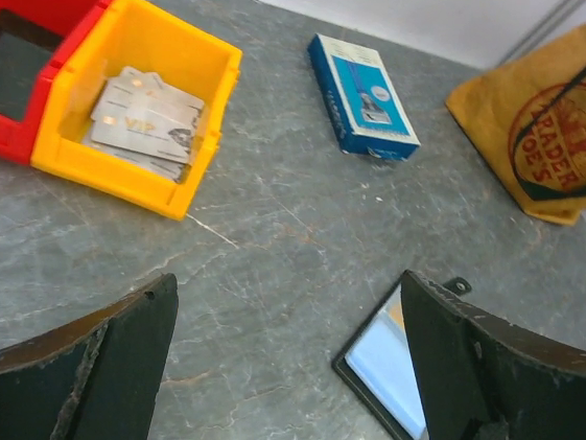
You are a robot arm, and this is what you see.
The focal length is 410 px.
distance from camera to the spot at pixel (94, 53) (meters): 0.322
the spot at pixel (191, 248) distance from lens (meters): 0.363
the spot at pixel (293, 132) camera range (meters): 0.502
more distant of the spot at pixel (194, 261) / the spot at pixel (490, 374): spot at pixel (194, 261)
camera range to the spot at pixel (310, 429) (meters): 0.329
